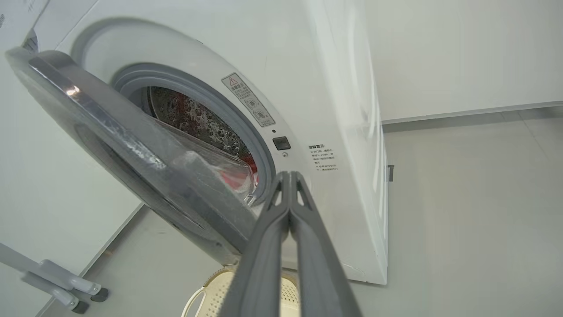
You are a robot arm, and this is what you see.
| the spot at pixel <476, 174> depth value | 23.7 inches |
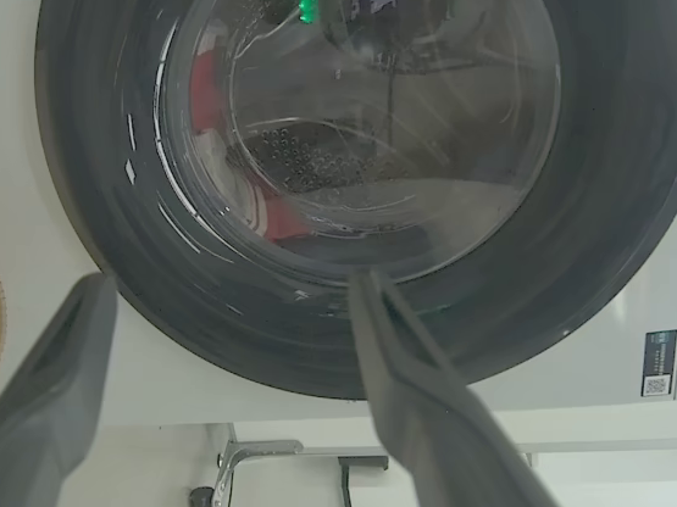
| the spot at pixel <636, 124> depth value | 17.0 inches |
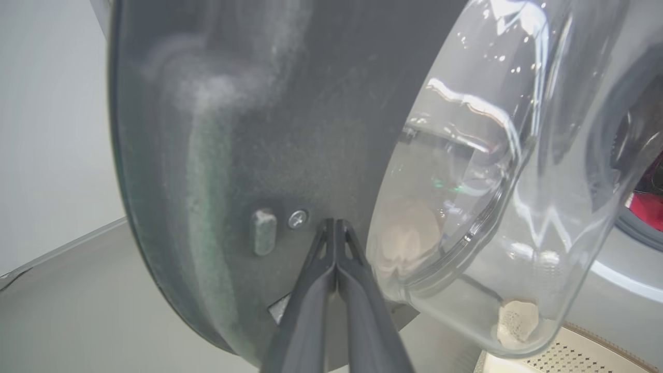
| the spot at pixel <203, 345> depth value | 17.4 inches |
